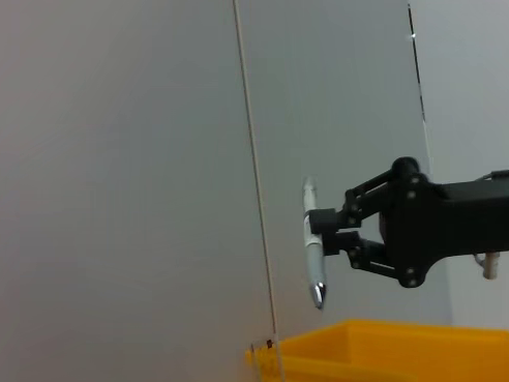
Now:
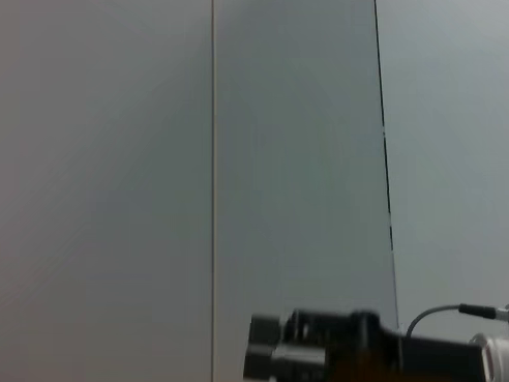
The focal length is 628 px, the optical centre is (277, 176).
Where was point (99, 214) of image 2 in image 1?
[134, 105]
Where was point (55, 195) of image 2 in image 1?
[86, 88]
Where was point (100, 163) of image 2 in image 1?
[126, 49]
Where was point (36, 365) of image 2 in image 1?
[98, 261]
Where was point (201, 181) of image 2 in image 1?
[229, 60]
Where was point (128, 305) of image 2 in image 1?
[177, 194]
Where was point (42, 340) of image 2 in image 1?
[100, 236]
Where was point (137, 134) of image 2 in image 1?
[157, 14]
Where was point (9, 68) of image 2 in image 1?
out of view
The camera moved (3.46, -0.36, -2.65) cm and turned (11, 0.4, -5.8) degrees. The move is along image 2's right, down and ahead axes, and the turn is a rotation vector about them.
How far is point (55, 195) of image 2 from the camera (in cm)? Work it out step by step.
Same point in image 1: (86, 88)
Lens distortion: small
Without the rotation = (86, 88) rotated by (-11, -0.4, 5.8) degrees = (87, 190)
Shift in x = 87 − 55 = 32 px
Pixels from centre = 87 − 277 = -190 px
Depth = (focal length × move right − pixels from centre × move ahead) / shift = (628 × 3.46 − (-190) × (-2.65)) / 32 = (2172.88 − 503.5) / 32 = 1669.38 / 32 = 52.2 cm
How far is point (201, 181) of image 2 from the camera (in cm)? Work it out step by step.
Same point in image 1: (229, 60)
Lens distortion: small
Without the rotation = (229, 60) rotated by (-11, -0.4, 5.8) degrees = (231, 177)
Shift in x = 231 − 201 = 30 px
Pixels from centre = 231 − 277 = -46 px
Depth = (focal length × move right − pixels from centre × move ahead) / shift = (628 × 3.46 − (-46) × (-2.65)) / 30 = (2172.88 − 121.9) / 30 = 2050.98 / 30 = 68.4 cm
